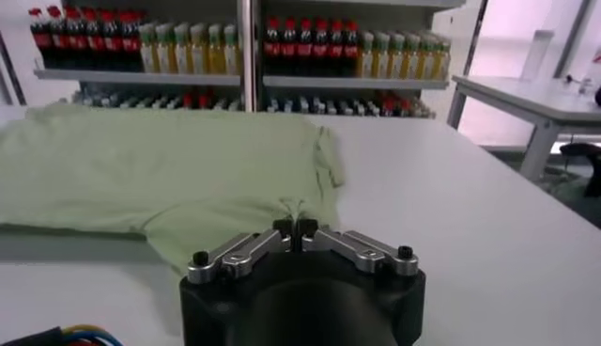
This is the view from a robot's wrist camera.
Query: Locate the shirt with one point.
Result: (168, 168)
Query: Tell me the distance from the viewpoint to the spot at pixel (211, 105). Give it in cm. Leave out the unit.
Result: 149.3
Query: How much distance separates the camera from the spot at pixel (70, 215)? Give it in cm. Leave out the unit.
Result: 31.8
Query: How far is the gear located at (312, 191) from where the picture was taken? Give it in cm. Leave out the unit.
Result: Not in this picture
